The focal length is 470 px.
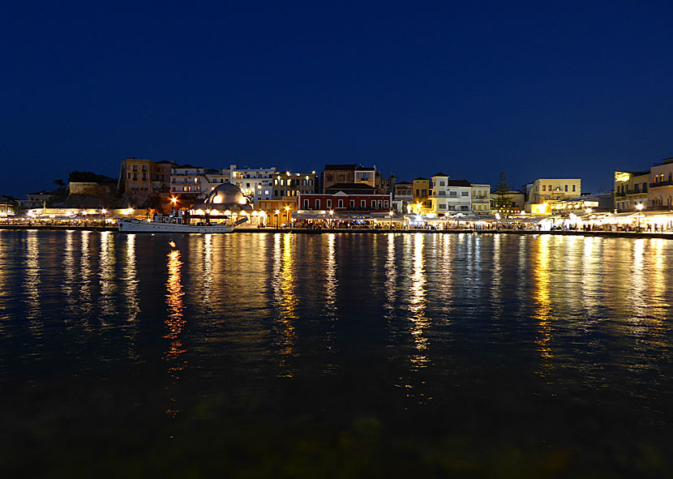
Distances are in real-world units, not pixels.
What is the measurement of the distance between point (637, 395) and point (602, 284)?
42.2 feet

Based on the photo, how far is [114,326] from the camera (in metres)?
11.0

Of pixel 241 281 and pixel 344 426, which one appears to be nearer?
pixel 344 426

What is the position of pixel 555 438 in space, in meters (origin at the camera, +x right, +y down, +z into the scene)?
(2.57, 2.34, 5.57)

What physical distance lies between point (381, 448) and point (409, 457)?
1.09ft

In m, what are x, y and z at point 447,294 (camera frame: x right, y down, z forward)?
(3.70, 1.83, 15.73)

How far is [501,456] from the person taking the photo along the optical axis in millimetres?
5184

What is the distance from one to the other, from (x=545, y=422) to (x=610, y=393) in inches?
65.8

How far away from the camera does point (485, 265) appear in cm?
2550

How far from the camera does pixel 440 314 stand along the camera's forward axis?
12477 millimetres

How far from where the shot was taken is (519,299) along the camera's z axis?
584 inches

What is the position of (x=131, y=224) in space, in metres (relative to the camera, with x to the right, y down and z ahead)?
(-31.73, -2.39, 73.50)

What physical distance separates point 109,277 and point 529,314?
1623 cm

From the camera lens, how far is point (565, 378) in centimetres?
754

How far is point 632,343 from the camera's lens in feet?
31.5

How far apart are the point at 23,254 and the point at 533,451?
35.2m

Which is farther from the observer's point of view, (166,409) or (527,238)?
(527,238)

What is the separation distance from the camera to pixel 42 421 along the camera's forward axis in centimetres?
598

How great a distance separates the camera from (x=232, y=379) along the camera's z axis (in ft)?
24.4

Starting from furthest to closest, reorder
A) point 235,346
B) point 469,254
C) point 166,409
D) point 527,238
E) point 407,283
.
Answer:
point 527,238
point 469,254
point 407,283
point 235,346
point 166,409

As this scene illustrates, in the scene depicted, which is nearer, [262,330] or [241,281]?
[262,330]

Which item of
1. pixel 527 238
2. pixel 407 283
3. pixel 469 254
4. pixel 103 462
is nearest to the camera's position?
pixel 103 462

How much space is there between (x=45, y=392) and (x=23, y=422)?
41.0 inches
